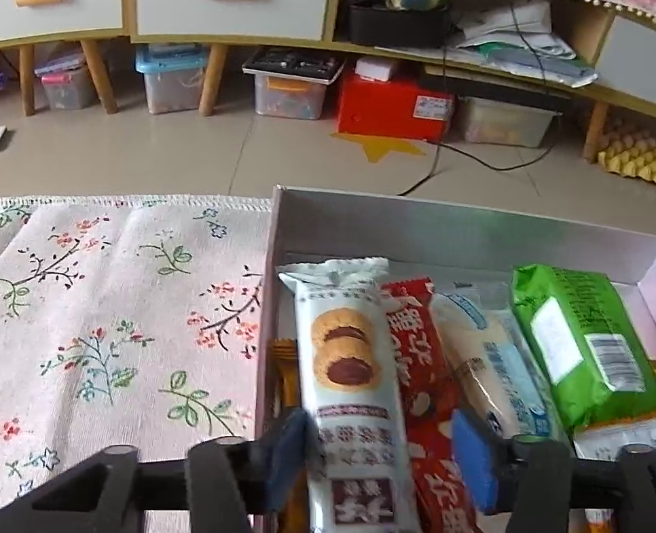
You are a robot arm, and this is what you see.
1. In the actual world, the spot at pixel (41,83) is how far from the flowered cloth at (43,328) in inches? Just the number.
40.9
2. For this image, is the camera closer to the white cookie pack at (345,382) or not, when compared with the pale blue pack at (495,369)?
Yes
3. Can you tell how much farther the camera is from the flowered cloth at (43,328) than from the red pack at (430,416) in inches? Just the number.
1.2
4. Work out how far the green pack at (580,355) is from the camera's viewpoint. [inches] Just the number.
7.9
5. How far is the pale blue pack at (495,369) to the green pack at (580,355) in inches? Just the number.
1.5
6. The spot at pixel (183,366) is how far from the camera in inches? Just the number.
8.8
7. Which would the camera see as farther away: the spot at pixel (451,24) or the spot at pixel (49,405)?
spot at pixel (451,24)
